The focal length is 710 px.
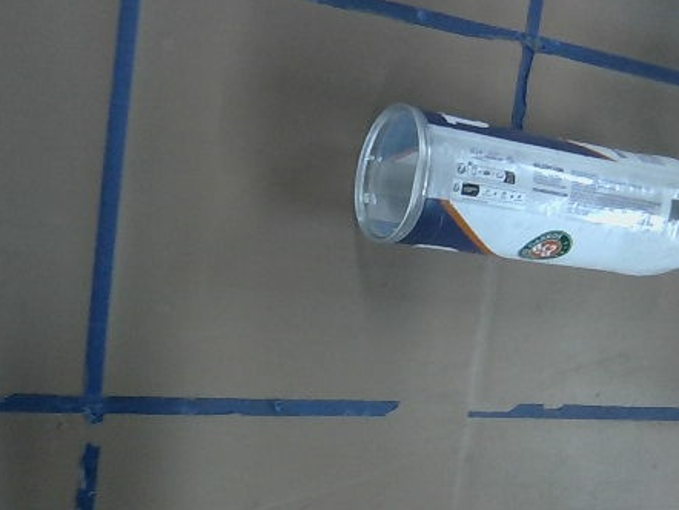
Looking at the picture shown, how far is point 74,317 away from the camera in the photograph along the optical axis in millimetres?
371

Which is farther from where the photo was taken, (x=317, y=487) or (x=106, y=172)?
(x=317, y=487)

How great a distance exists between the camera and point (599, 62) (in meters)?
0.485

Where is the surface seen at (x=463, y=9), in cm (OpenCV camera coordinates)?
(7.5, -14.9, 44.4)

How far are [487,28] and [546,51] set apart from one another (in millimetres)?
45

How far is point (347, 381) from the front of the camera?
17.11 inches

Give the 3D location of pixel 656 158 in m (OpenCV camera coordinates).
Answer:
(0.188, -0.057, 0.433)

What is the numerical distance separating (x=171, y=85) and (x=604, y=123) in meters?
0.289

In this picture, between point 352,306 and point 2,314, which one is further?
point 352,306

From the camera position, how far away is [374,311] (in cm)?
43.8

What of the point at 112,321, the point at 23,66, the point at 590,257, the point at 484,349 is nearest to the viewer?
the point at 23,66

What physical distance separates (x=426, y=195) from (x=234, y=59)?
13.2cm

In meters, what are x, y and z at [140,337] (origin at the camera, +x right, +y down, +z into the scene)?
(-0.110, 0.045, 0.385)

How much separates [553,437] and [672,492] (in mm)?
126

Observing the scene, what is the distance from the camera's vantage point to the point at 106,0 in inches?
14.43

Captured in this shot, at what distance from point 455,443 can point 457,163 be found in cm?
19.9

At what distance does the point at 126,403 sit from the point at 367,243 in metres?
0.168

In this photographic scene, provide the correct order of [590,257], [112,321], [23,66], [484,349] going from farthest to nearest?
[484,349]
[590,257]
[112,321]
[23,66]

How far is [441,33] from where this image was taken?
44.0cm

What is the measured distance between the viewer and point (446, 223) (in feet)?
1.224

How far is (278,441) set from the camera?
42.0 cm

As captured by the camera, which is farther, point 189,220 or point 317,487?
point 317,487

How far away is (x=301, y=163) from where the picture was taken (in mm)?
413
